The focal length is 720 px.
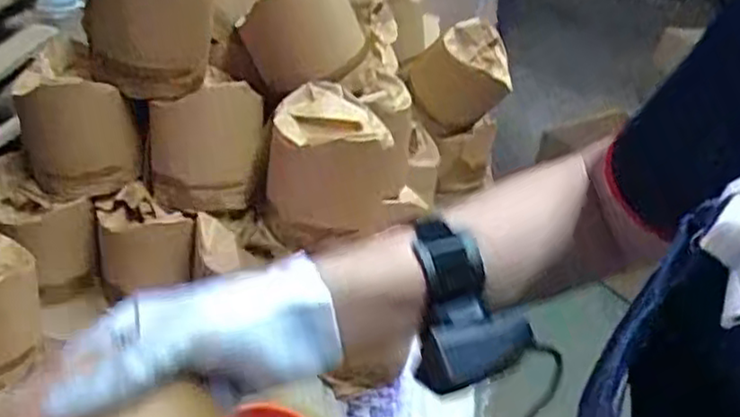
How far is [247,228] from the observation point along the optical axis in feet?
2.07

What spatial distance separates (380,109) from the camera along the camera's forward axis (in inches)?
26.27

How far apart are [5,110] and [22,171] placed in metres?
0.06

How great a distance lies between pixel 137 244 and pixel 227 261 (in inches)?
3.64

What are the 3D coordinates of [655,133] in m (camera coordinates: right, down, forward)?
(0.152, -0.040, 0.394)

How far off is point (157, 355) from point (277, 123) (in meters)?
0.30

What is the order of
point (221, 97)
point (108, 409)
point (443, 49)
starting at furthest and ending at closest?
point (443, 49), point (221, 97), point (108, 409)

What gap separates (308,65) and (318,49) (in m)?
0.02

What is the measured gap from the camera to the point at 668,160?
397 mm

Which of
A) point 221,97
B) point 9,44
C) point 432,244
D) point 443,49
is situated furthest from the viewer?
point 443,49

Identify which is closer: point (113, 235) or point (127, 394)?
point (127, 394)

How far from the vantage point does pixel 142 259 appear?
673mm

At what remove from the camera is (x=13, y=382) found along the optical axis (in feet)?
1.90

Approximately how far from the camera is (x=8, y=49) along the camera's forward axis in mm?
681

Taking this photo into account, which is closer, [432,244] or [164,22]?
[432,244]

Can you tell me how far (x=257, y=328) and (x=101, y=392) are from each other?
0.08m

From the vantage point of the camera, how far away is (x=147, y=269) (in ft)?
2.25

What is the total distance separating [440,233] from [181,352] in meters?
0.16

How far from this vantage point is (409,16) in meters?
1.00

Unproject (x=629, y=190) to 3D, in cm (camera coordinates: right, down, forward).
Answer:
(14.2, -1.0, 40.5)

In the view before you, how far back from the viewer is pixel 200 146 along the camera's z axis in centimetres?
66.3

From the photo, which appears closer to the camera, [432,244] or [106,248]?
[432,244]

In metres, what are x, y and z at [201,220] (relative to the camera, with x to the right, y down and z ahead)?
(-0.150, 0.011, 0.629)
